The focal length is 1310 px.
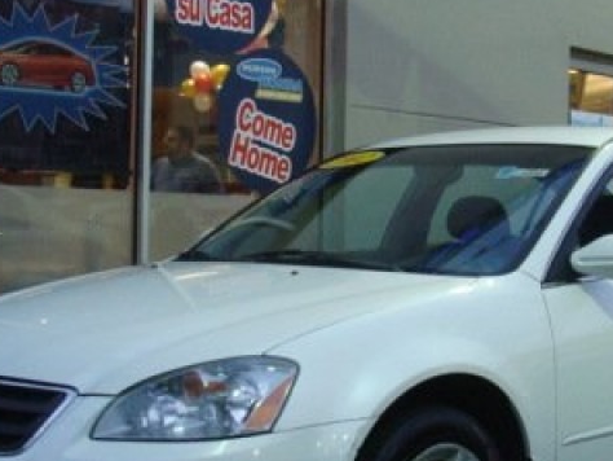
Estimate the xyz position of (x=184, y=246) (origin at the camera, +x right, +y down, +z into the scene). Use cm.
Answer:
(-73, 10, 786)

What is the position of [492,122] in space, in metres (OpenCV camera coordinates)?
(1.35, -0.78, 9.49)

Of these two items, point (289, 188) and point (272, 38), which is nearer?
point (289, 188)

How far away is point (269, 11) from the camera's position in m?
8.37

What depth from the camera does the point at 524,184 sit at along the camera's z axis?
14.8 feet

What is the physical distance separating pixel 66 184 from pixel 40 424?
3972 mm

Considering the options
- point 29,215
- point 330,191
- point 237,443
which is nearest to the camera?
point 237,443

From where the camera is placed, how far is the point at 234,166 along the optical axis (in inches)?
322

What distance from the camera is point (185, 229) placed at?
790cm

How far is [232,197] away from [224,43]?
95 centimetres

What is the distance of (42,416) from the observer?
344cm

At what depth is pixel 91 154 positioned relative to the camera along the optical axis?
24.2 feet

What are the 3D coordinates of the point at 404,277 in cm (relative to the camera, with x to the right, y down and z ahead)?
(30, 15, 406)

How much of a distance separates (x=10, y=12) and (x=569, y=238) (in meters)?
3.90

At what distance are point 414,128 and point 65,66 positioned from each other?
264 cm

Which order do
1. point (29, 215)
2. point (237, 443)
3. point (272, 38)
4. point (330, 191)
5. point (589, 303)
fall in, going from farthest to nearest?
1. point (272, 38)
2. point (29, 215)
3. point (330, 191)
4. point (589, 303)
5. point (237, 443)

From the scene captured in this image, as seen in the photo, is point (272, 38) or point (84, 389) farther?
point (272, 38)

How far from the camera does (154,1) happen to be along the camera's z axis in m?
7.72

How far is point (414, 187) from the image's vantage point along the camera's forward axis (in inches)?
189

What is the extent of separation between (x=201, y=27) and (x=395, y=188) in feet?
11.2

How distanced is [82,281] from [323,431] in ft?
4.70

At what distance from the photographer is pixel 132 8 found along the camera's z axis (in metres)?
7.64

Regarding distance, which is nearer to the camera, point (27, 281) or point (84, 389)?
point (84, 389)
